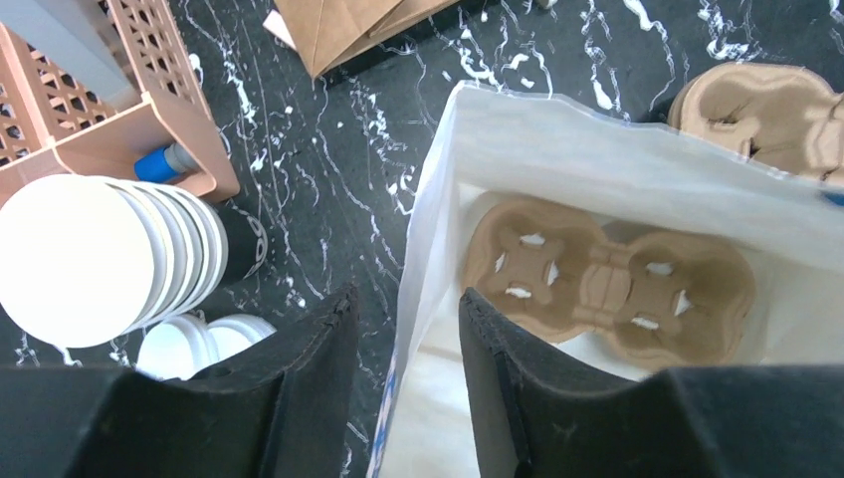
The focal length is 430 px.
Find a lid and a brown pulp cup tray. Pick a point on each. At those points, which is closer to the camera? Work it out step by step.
Lid: pixel (78, 263), depth ≈ 21.2 cm
Brown pulp cup tray: pixel (760, 109), depth ≈ 32.2 cm
Depths: 21.2 < 32.2
Closer to the camera: lid
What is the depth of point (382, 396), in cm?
38.7
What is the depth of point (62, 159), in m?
0.309
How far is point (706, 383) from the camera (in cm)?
3.3
